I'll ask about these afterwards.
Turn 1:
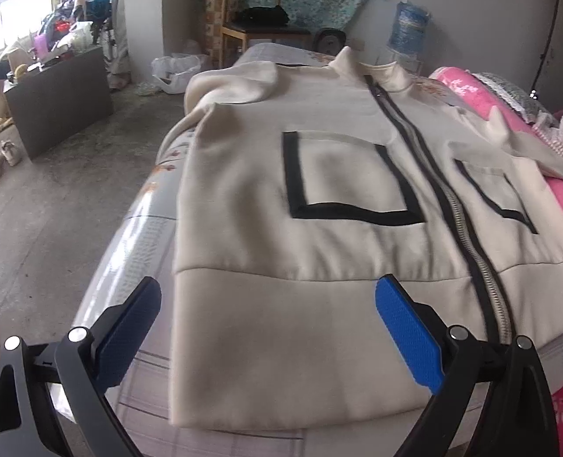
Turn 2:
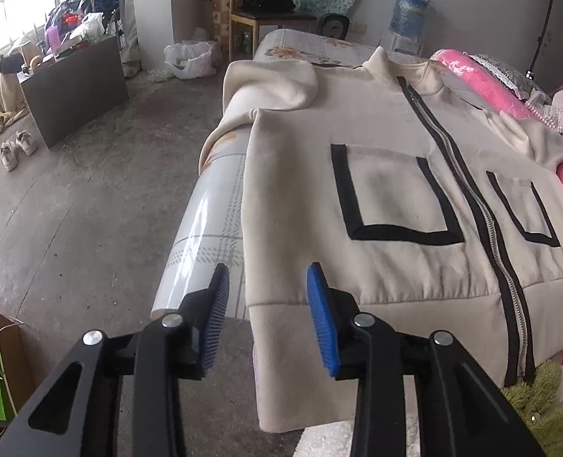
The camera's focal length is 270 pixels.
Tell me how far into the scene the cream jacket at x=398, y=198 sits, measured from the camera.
23.6 cm.
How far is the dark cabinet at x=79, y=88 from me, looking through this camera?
89.0 cm.
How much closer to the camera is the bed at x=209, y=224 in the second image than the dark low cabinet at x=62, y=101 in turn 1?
63.6 cm.
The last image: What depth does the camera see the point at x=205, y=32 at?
146.3 cm.
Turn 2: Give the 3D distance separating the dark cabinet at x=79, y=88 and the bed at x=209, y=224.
132.0 cm.
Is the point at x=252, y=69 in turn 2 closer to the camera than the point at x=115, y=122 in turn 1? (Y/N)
Y.
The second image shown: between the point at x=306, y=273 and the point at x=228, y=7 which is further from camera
The point at x=228, y=7.
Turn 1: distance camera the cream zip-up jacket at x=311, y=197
21.5 cm.
